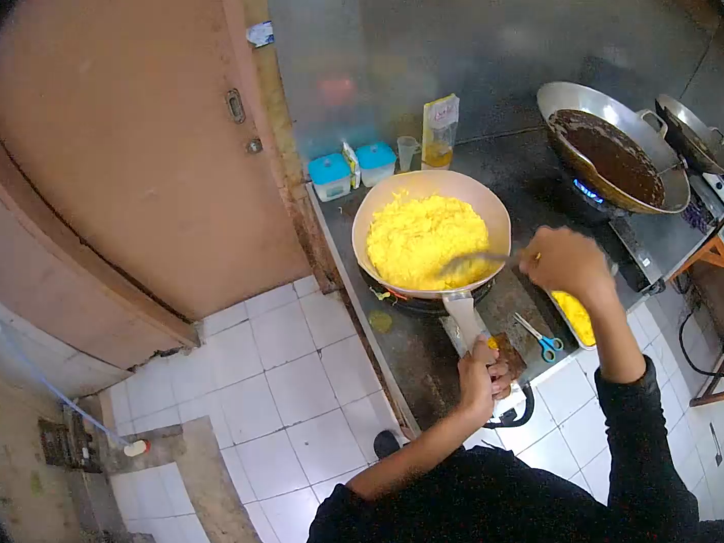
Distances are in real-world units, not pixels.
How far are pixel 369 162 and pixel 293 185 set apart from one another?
241 mm

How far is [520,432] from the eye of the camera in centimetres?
123.9

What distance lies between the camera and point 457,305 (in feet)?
1.582

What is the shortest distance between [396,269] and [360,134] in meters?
0.465

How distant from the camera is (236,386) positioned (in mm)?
1424

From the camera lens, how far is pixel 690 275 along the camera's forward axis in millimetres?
1428

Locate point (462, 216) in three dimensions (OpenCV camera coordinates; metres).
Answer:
(0.208, -0.116, 0.627)

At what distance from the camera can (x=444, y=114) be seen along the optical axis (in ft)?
2.458

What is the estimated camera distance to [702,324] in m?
1.181

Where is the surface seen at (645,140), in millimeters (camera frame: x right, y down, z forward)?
(923, -459, 655)

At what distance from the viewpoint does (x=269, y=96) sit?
25.68 inches

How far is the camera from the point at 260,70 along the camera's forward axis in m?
0.585

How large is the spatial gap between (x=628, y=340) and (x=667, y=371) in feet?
6.051

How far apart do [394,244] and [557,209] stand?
590 mm

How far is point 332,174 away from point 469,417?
681 mm

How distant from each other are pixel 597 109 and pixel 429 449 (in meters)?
1.046

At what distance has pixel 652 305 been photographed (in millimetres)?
1328

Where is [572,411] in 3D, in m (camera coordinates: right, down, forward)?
(1.020, 0.709, 1.189)
